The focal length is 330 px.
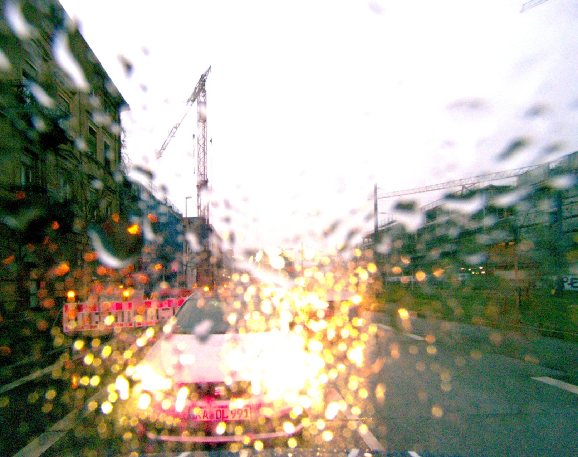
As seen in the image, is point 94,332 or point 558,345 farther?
point 94,332

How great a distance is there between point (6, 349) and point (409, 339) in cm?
1055

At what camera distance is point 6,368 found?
5684mm

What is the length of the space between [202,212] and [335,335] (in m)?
31.0

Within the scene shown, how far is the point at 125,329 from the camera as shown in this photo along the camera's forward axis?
988cm

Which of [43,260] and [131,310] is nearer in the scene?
[131,310]

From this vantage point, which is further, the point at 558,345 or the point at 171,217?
the point at 171,217

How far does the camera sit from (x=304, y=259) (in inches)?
2693

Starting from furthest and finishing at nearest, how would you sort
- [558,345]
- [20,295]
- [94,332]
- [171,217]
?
[171,217]
[20,295]
[94,332]
[558,345]

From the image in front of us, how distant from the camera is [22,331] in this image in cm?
932

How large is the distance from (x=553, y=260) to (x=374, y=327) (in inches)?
2172

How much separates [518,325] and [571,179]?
179 feet

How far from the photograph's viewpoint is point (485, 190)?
7269 centimetres

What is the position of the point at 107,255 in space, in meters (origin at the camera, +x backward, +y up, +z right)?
(-20.22, -1.76, -12.13)

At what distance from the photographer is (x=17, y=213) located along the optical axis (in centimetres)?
1166

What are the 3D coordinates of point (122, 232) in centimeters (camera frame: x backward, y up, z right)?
(-2288, -31, -1241)

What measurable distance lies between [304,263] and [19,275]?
52795 mm

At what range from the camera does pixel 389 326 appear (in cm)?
1065

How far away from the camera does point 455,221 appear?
77.8 m

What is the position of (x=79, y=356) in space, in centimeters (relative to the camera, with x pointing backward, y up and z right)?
(-886, -392, -656)

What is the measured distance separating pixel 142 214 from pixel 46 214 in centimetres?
939

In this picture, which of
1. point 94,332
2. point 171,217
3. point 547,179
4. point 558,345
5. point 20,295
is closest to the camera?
point 558,345

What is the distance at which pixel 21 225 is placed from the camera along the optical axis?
1176 centimetres
